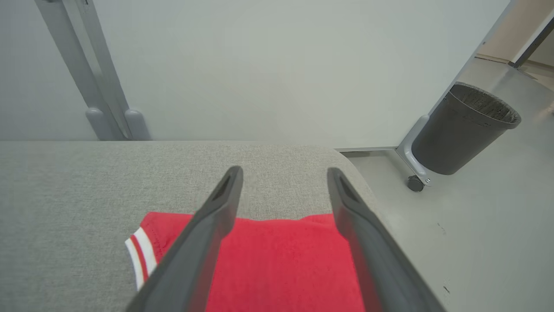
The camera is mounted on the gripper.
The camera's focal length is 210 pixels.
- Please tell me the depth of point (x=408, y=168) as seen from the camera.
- Roughly 0.883 meters
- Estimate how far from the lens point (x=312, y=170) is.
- Roughly 0.322 meters
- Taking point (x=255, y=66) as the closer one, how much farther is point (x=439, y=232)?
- Roughly 0.150 meters
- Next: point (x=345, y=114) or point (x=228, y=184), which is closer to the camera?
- Point (x=228, y=184)
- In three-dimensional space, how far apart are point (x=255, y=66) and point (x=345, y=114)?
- Roughly 0.337 meters
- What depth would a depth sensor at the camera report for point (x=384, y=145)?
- Roughly 0.872 meters
